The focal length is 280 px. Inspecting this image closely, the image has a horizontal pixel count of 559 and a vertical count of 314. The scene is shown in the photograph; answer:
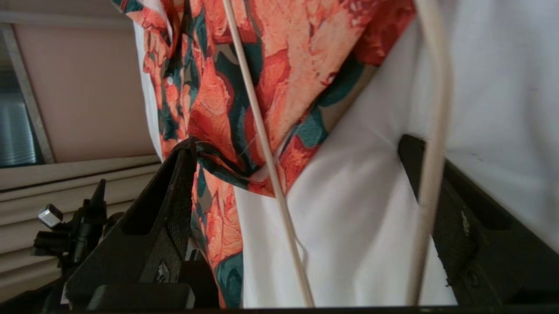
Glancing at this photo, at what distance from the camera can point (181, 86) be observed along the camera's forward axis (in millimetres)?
354

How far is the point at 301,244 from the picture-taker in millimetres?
133

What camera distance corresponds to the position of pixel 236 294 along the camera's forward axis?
0.811 feet

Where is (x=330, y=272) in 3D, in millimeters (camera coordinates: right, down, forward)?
(22, 50, 120)

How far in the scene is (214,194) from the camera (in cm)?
29.2

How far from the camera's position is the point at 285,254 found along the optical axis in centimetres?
15.3

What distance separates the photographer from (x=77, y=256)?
56.1cm

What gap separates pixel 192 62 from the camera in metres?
0.295

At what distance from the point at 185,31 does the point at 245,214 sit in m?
0.230

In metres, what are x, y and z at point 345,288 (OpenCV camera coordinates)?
(0.028, 0.056, 0.119)

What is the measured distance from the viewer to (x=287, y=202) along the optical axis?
0.449ft

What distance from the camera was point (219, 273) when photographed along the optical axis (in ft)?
0.890

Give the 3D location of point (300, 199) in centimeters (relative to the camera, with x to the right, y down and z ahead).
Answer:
(1.0, 1.9, 12.9)
